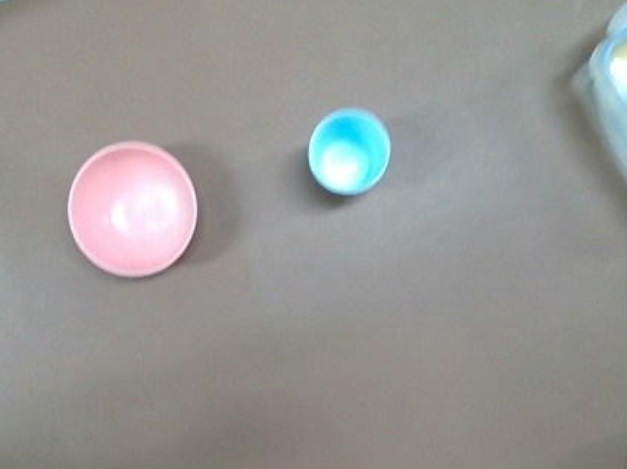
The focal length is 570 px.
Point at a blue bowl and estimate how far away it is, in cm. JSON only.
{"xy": [349, 146], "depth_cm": 60.2}
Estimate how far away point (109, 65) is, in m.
0.626
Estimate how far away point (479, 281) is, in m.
0.626
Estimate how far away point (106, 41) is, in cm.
62.4
